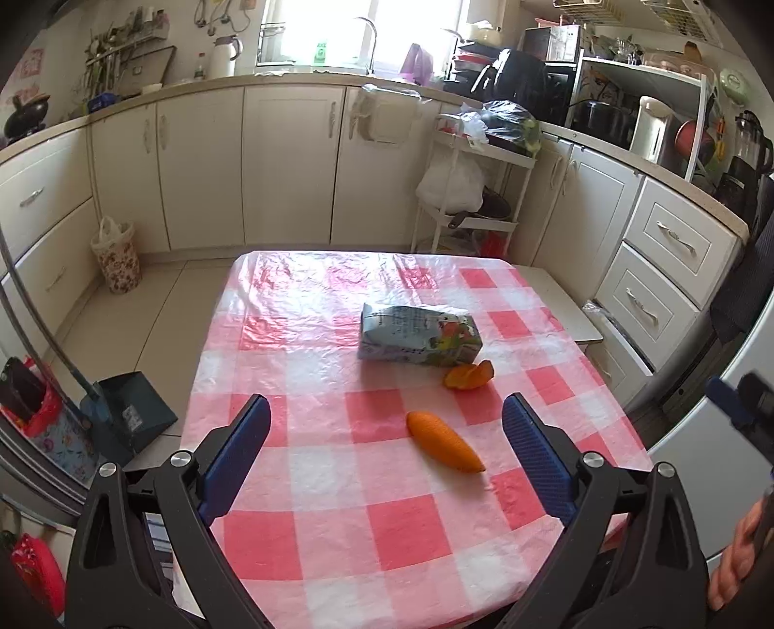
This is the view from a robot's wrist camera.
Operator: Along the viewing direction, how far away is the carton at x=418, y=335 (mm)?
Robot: 295 mm from the camera.
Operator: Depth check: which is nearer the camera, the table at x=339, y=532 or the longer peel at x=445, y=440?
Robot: That's the table.
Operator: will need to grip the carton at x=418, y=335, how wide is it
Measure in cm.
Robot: Looks like 6.2 cm.
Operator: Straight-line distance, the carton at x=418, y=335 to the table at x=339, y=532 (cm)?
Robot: They're about 19.6 cm apart.
